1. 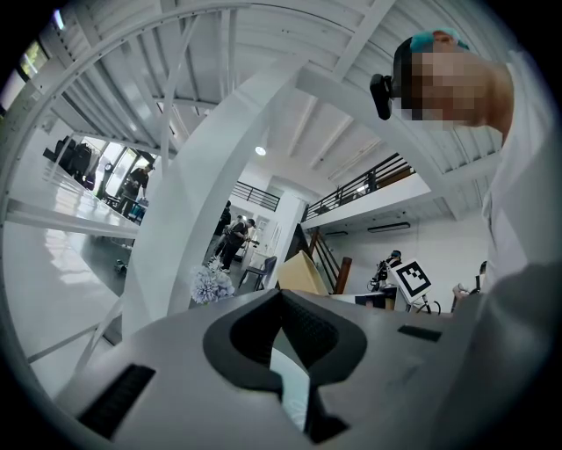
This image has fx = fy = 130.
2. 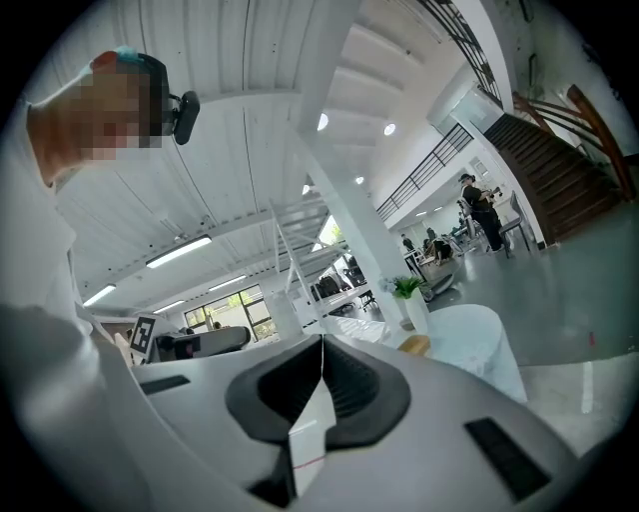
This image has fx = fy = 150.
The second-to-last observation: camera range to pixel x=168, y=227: 0.37 meters
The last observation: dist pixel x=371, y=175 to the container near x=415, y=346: 6.52 meters
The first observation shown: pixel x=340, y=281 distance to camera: 2.57 meters
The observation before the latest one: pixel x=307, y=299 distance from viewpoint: 0.09 meters
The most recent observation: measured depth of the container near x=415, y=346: 0.56 meters
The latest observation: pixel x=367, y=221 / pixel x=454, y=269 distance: 2.88 meters
